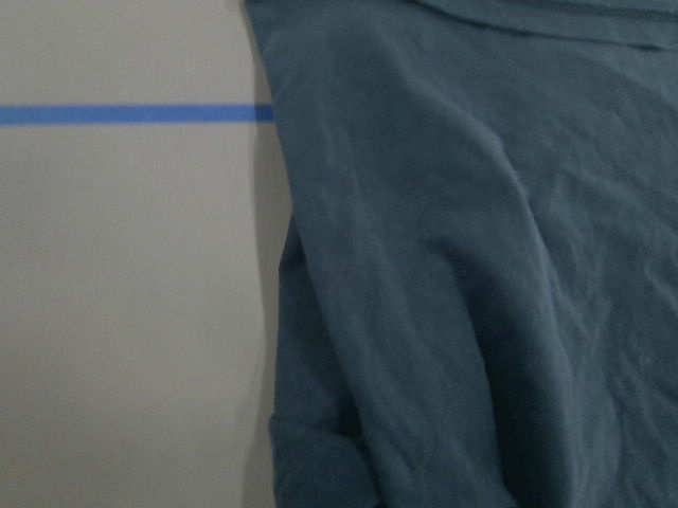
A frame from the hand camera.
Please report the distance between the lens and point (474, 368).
About 0.191 m.

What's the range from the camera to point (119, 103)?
About 0.220 m.

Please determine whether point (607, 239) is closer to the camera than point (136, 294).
No.

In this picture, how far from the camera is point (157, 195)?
About 0.209 m.

